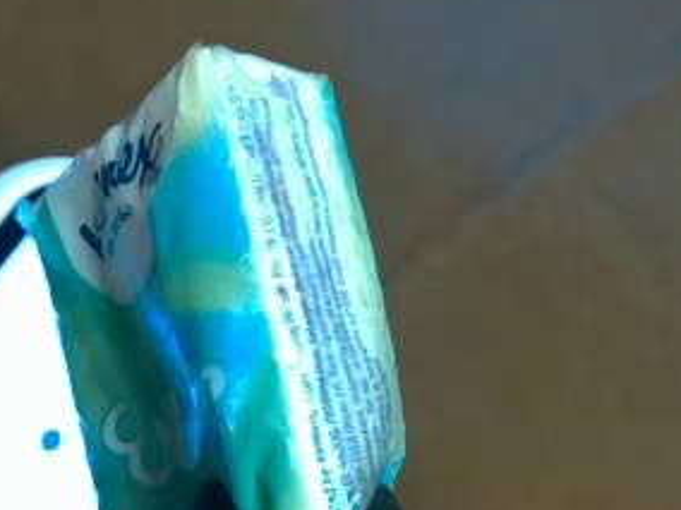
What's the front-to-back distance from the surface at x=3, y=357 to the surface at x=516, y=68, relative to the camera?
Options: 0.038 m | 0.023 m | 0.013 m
0.038 m
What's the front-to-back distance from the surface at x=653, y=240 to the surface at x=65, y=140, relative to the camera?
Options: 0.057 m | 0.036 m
0.057 m
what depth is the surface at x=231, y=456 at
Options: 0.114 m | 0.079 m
0.079 m
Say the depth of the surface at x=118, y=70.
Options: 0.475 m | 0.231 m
0.231 m
